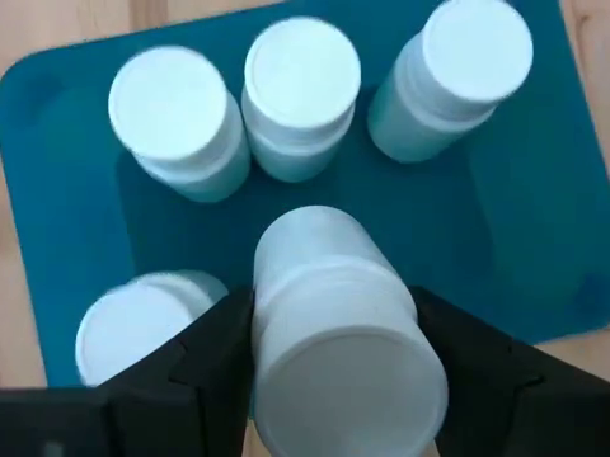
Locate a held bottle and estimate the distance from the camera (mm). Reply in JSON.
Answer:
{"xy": [343, 331], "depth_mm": 71}

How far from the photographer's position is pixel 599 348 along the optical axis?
20.2 cm

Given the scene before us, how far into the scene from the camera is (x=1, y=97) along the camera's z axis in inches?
7.52

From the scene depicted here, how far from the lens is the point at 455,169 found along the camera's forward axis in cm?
20.4

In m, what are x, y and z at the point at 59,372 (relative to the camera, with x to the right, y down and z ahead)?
(-0.112, 0.066, 0.182)

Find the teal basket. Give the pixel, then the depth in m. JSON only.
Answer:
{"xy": [544, 217], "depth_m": 0.205}

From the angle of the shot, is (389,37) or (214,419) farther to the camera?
(389,37)

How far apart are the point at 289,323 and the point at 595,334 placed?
19.4 centimetres

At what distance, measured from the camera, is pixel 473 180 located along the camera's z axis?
8.05 inches

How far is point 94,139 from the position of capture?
19.3 cm

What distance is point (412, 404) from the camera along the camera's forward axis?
75 mm

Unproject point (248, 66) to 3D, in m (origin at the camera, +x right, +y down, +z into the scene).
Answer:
(-0.018, -0.051, 0.128)

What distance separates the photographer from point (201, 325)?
79mm

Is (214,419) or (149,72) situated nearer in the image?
(214,419)

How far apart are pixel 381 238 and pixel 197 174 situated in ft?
0.316

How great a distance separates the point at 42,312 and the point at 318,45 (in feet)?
0.549

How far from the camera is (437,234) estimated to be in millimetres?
201

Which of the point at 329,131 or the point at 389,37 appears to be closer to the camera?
the point at 329,131

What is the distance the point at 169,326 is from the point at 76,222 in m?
0.105
